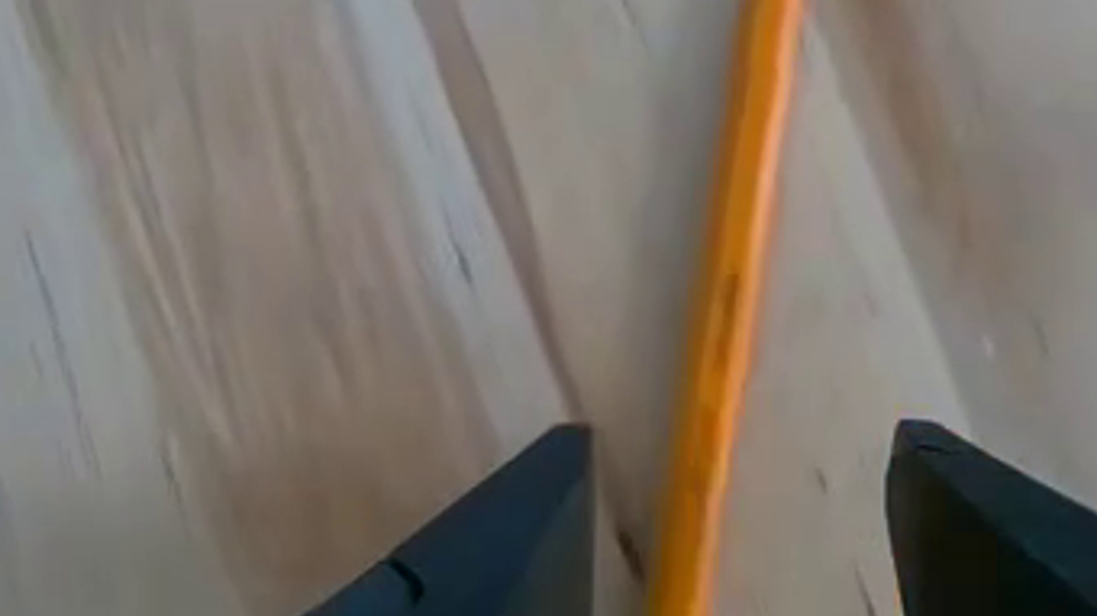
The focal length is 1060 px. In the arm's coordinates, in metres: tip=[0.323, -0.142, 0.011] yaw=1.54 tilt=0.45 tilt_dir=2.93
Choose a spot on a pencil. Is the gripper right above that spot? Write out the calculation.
Pencil: at (730, 220)
Spot straight below the gripper: (735, 457)
Gap right in the picture ≈ -0.001 m
Gap up in the picture ≈ 0.028 m
Picture right, in the arm's axes = (cos(yaw), sin(yaw)) = (cos(1.54), sin(1.54)) = (0.031, 1.000)
Picture up, in the arm's axes = (-sin(yaw), cos(yaw)) = (-1.000, 0.031)
Move = gap right * picture right + gap up * picture up = -0.001 * (0.031, 1.000) + 0.028 * (-1.000, 0.031) = (-0.028, 0.000) m
Goal = tip + move = (0.323, -0.142) + (-0.028, 0.000) = (0.295, -0.142) m
Distance to move = sqrt((-0.028)^2 + 0.000^2) = 0.028 m
Lined up (within 0.02 m)? 0.028 >= 0.02, so no
